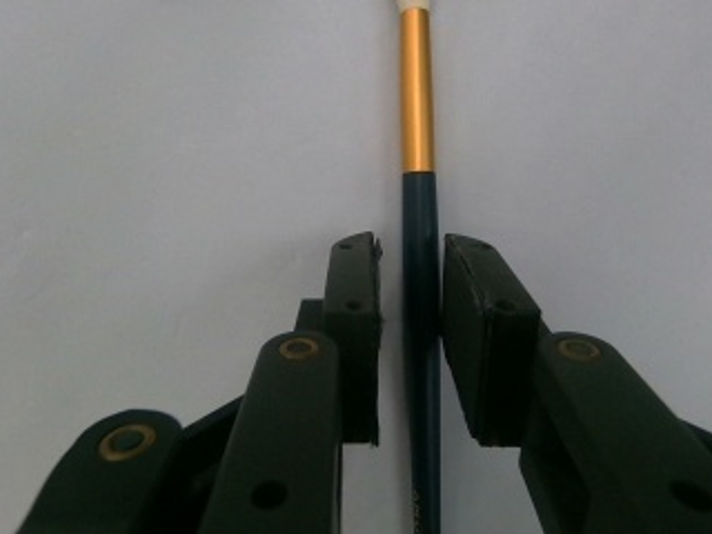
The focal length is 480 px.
**Question:** which of pixel <119, 63> and pixel <519, 390> does the camera see from farther away
Format: JSON
**Answer:** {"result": "pixel <119, 63>"}

**Question:** please estimate depth for pixel <512, 259>
(Unit: centimeters) Format: JSON
**Answer:** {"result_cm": 11.4}

**Question:** Tell me how far into the scene pixel <664, 372> sits, measured from the camera. (Unit: centimeters) Format: JSON
**Answer:** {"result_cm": 11.6}

**Question:** distance camera pixel <165, 357>
(Unit: centimeters) Format: JSON
**Answer:** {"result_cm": 11.1}

**Question:** Tell me how far into the scene pixel <107, 272> sits, measured from the camera. (Unit: centimeters) Format: JSON
**Answer:** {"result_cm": 11.1}

